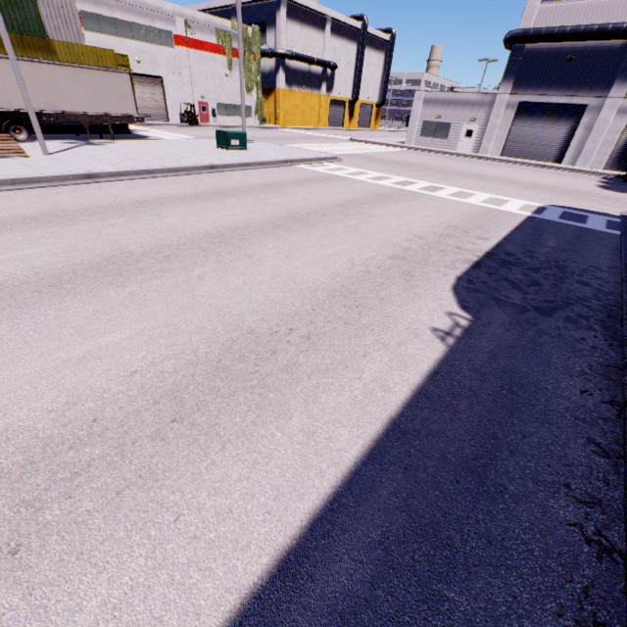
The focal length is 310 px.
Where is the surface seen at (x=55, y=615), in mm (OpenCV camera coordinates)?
(-1555, 1821, 1889)

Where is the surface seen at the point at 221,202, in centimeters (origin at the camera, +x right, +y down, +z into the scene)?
(-293, -356, 1004)

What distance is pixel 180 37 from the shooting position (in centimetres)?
3528

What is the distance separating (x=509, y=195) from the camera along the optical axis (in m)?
14.7

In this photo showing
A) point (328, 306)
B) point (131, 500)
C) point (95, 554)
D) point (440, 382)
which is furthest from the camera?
point (328, 306)

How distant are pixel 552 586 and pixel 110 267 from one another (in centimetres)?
698

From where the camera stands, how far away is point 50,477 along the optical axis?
2557 mm

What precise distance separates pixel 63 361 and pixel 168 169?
11.8 meters

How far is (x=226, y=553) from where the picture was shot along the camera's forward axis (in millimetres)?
2213

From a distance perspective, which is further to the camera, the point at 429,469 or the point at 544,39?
the point at 544,39

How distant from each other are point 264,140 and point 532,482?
3275 centimetres

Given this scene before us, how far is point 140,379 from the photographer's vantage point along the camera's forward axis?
3512mm

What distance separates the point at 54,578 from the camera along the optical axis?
6.66 ft

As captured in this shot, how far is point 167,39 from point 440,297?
4561cm

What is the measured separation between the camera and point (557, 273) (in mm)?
7008

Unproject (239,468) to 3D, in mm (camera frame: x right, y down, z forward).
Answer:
(-645, 1353, 2732)

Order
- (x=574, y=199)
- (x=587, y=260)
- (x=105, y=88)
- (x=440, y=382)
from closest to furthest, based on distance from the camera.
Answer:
(x=440, y=382) → (x=587, y=260) → (x=574, y=199) → (x=105, y=88)

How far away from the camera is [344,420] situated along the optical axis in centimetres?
324

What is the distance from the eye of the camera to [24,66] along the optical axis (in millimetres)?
17422

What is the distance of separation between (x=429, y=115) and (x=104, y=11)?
33.2 metres

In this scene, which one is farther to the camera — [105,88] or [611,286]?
[105,88]

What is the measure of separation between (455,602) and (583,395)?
120 inches

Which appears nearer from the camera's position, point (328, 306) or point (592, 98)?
point (328, 306)
